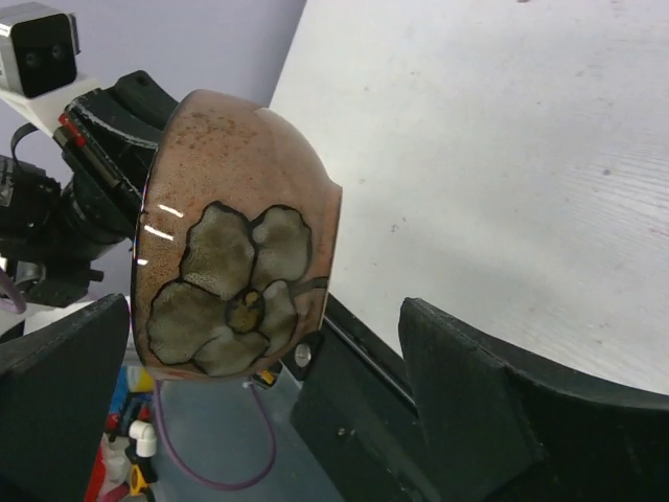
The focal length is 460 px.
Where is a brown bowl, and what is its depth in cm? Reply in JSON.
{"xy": [237, 222], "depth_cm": 15.2}
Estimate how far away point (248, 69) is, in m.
0.767
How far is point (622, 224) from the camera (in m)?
0.314
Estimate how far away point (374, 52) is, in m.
0.563
